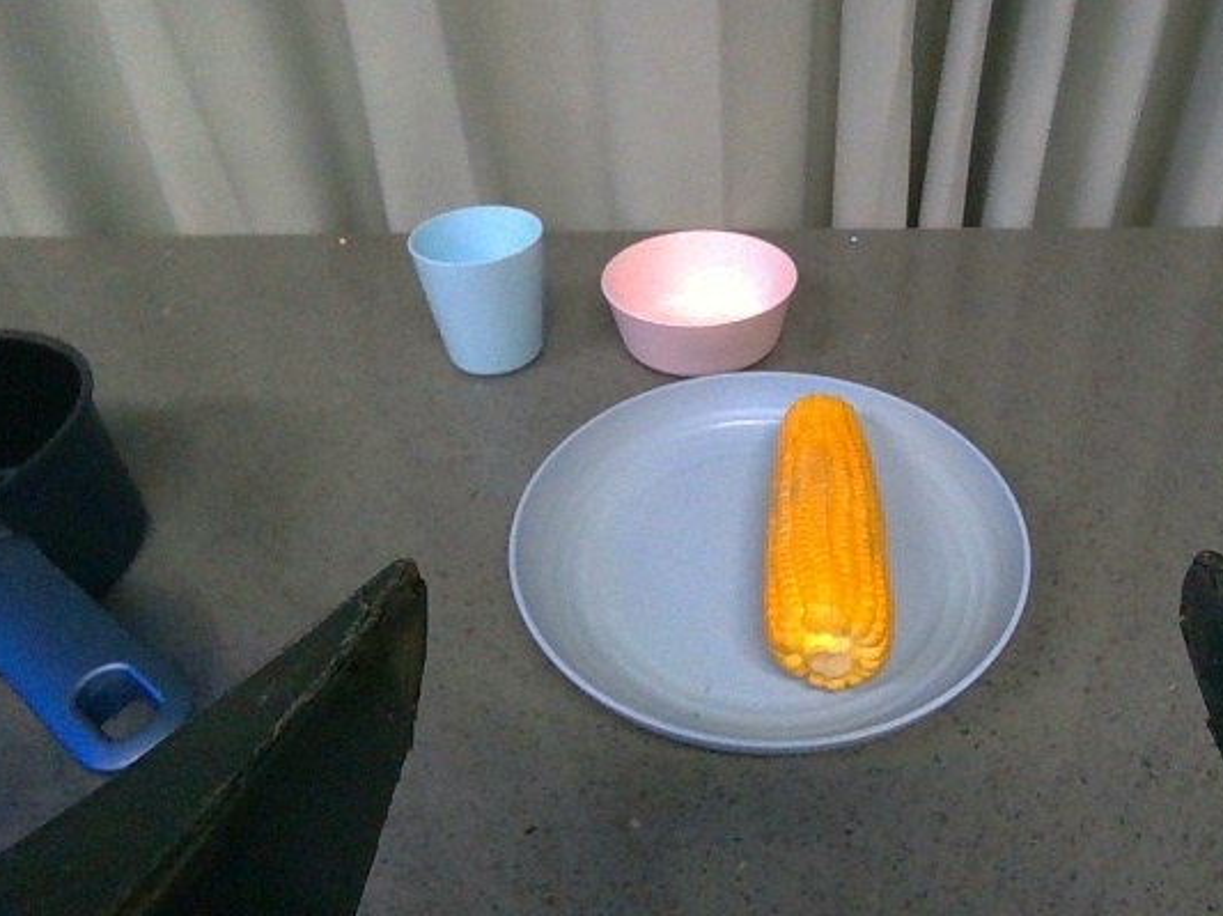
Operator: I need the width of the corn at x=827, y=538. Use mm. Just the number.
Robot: 49
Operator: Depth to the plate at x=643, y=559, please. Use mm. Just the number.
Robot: 413
